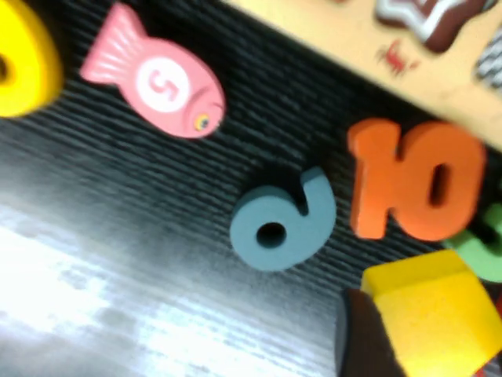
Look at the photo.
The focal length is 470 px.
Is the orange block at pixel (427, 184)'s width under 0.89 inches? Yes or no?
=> No.
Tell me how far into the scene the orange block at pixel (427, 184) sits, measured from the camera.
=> The estimated depth of the orange block at pixel (427, 184) from the camera is 15.8 centimeters.
